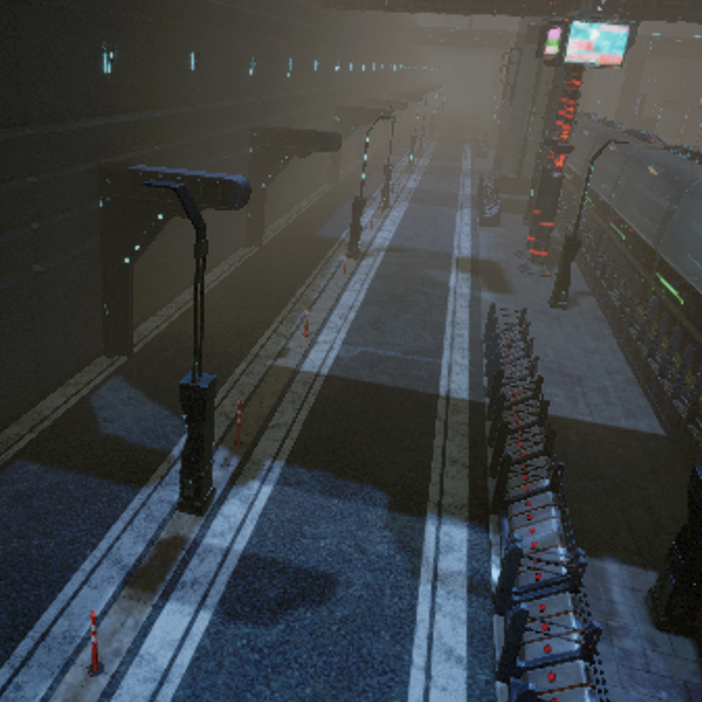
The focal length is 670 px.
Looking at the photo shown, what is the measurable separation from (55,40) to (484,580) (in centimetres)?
1289

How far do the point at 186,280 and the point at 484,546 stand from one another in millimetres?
14200

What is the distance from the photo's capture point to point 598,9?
32768mm

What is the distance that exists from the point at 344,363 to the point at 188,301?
6.22 metres

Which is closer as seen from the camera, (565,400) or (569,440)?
(569,440)

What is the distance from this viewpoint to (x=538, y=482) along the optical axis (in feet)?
41.9

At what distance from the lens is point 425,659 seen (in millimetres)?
9547

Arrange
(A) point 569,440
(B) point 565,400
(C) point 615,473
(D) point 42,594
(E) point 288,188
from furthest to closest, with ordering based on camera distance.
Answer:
(E) point 288,188 > (B) point 565,400 > (A) point 569,440 > (C) point 615,473 > (D) point 42,594

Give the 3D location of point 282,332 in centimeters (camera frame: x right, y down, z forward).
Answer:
(-210, -58, 1953)

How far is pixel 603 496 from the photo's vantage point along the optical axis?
1383 centimetres

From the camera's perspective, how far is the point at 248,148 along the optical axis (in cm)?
2633

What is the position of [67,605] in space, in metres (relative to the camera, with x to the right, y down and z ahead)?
(-4.10, 3.65, 9.29)

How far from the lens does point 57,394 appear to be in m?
14.6

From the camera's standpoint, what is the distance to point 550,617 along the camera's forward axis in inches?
387

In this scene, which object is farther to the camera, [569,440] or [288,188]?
[288,188]

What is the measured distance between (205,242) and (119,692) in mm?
6212

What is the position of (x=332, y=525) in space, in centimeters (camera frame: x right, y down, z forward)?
(-40, 300, 1181)

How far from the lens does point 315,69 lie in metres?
36.0

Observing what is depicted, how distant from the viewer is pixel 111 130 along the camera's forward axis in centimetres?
1508

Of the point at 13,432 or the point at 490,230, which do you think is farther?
the point at 490,230

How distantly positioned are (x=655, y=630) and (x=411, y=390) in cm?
757

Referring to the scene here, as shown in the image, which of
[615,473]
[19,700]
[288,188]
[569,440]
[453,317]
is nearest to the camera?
[19,700]

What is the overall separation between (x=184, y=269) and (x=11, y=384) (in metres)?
9.47
